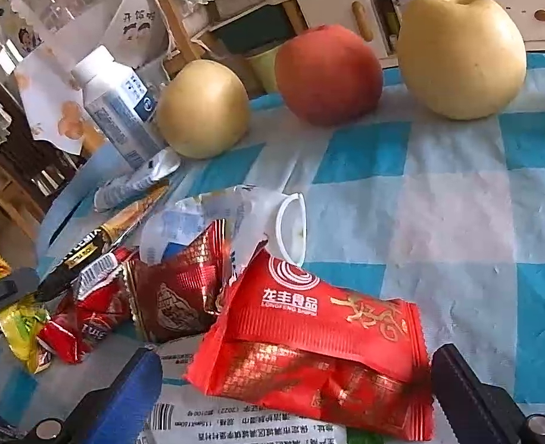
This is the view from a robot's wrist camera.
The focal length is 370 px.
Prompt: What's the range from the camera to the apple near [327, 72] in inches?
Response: 8.8

